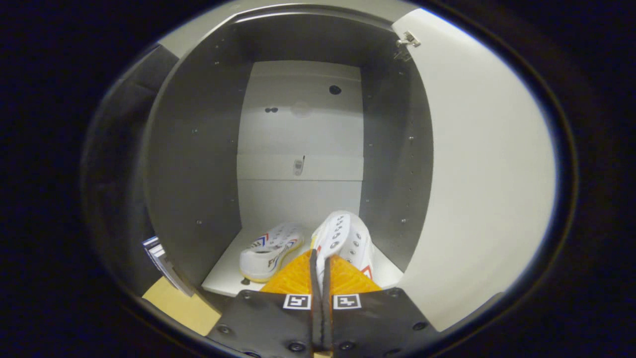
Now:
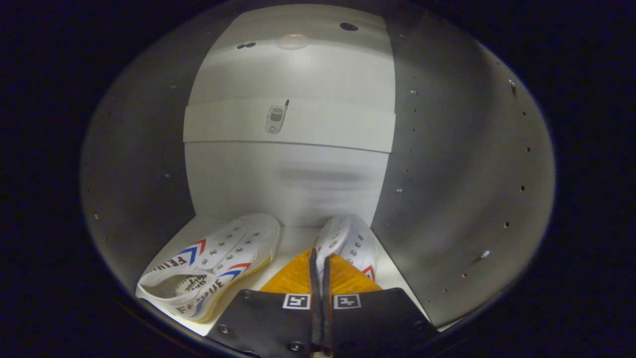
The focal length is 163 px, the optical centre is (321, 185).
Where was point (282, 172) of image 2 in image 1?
[304, 196]
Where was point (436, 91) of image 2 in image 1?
[380, 147]
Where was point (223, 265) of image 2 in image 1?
[283, 242]
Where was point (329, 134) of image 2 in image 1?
[328, 173]
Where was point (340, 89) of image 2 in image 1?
[331, 147]
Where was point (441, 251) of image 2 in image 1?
[389, 223]
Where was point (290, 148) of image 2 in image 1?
[308, 183]
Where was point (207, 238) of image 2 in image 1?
[268, 232]
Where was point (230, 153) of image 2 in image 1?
[272, 186]
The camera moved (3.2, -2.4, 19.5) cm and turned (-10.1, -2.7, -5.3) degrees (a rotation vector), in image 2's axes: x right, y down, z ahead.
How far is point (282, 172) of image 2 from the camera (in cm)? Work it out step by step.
Match in image 1: (304, 196)
Lens distortion: small
Corrected for the turn = (304, 196) rotated by (10.1, 2.7, 5.3) degrees = (312, 166)
Parallax in x = 312 − 282 = 30 px
Pixels from centre = 312 − 321 = -9 px
Depth = (focal length × move right − pixels from centre × move ahead) ÷ parallax = (163 × 3.2 − (-9) × 19.5) ÷ 30 = (521.6 − (-175.5)) ÷ 30 = 697.1 ÷ 30 = 23.2 cm
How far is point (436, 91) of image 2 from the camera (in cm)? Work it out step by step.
Match in image 1: (380, 147)
Lens distortion: too large to triangulate
Depth ≈ 11.3 cm
